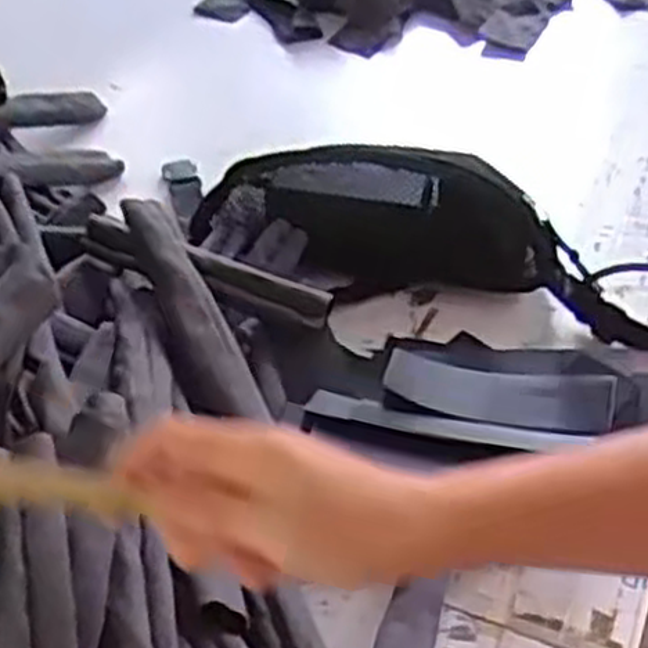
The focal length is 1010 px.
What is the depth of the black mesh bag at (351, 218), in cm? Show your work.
Endpoints: (191, 218), (554, 239)
Physical span ~ 28.7 cm
Span in pixels = sqrt((554 - 191)**2 + (239 - 218)**2) = 364 px
Depth = focal length * physical span / span in pixels = 1010 * 28.7 / 364 = 79.6 cm
